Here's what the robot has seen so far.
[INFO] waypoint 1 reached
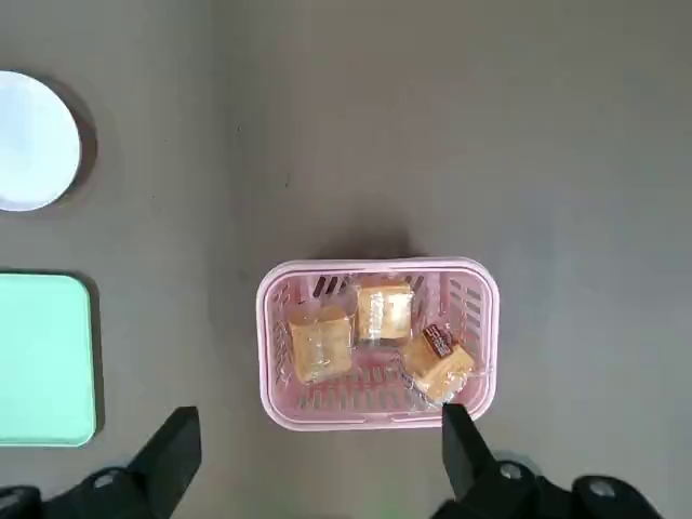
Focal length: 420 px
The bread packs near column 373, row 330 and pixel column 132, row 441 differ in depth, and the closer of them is the bread packs near column 373, row 330.
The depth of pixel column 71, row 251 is 60.0 centimetres.
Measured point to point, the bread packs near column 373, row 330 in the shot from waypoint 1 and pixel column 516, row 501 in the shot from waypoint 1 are 44.3 centimetres apart.
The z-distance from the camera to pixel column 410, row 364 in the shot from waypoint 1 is 51.6 centimetres.
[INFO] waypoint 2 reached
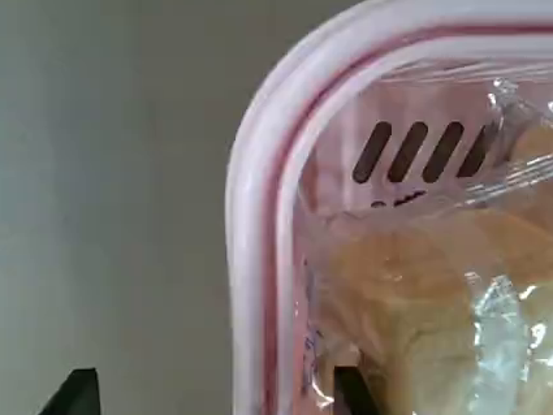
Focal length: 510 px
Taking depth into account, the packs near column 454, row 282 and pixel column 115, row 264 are 18.5 centimetres apart.
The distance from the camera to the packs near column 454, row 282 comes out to 14.3 centimetres.
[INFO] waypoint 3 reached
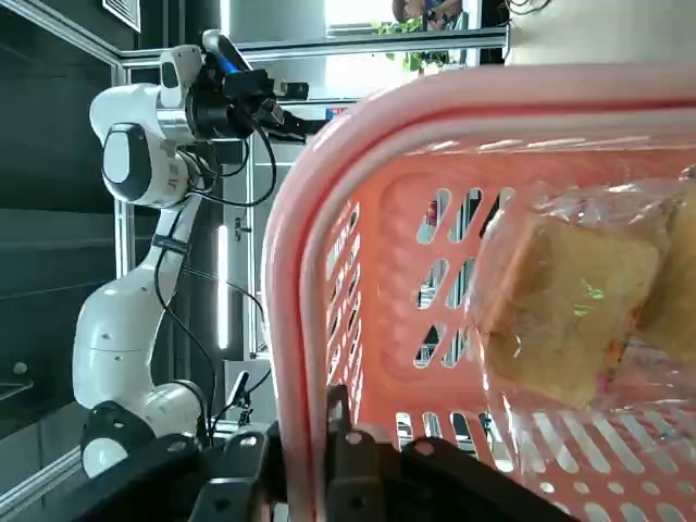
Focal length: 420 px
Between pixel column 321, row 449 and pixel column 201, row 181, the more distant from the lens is pixel column 201, row 181.
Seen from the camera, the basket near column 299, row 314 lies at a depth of 10.0 centimetres.
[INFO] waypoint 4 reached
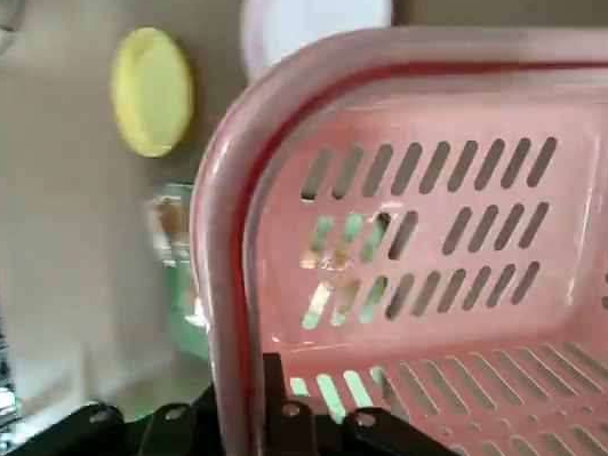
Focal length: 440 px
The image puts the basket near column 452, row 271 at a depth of 30.4 centimetres.
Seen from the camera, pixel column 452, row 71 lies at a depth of 9.5 centimetres.
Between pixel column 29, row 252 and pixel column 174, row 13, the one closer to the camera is pixel column 174, row 13.
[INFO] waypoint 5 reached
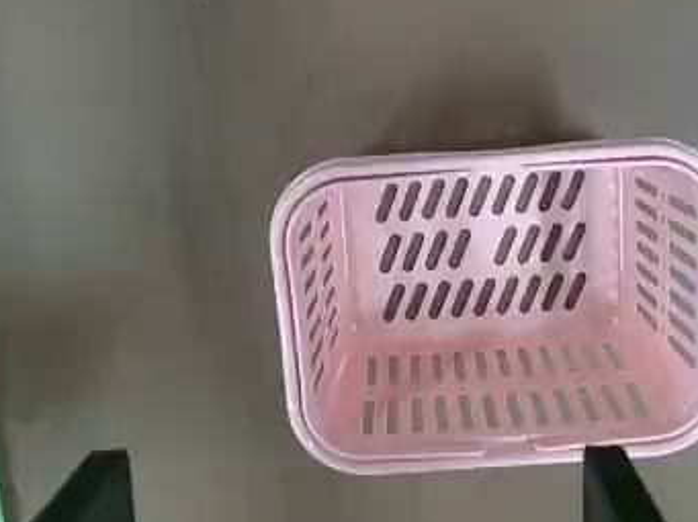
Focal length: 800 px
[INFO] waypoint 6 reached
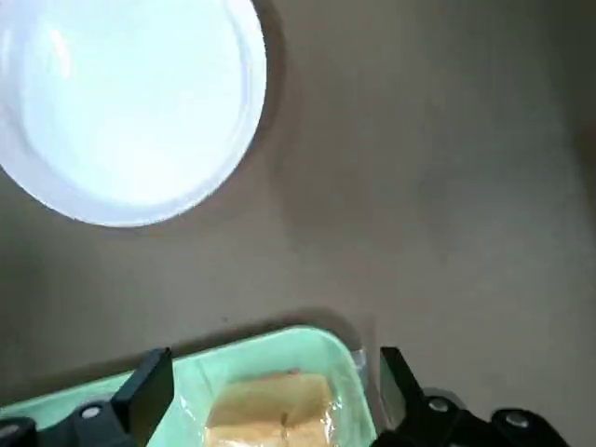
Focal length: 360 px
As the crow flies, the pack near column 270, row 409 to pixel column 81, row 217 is 16.6 centimetres.
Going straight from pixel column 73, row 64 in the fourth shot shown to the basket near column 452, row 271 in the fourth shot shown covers 77.8 centimetres.
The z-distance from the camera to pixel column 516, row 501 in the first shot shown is 8.7 centimetres.
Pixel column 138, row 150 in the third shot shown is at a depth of 57.2 centimetres.
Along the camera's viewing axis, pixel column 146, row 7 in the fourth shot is 61.8 centimetres out.
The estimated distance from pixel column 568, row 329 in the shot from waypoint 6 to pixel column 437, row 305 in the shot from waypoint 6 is 8.7 centimetres.
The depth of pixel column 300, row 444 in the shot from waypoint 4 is 9.3 centimetres.
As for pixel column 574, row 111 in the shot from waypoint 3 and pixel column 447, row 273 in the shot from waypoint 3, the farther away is pixel column 447, row 273 in the shot from waypoint 3.
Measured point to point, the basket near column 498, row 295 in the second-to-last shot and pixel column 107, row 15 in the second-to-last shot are 36.6 centimetres apart.
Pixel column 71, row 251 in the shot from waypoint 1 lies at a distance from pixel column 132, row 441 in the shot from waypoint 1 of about 30.4 centimetres.
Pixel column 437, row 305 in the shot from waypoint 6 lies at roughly 23.6 centimetres from the camera.
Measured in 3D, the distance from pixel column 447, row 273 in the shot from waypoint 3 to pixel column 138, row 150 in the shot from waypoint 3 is 49.9 centimetres.
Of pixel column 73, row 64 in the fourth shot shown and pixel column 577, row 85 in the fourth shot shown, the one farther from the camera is pixel column 73, row 64 in the fourth shot shown.
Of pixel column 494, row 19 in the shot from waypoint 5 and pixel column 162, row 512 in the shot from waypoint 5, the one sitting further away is pixel column 162, row 512 in the shot from waypoint 5.
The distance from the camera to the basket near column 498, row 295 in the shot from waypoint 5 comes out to 62.5 centimetres.
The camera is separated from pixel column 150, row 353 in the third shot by 64.1 centimetres.
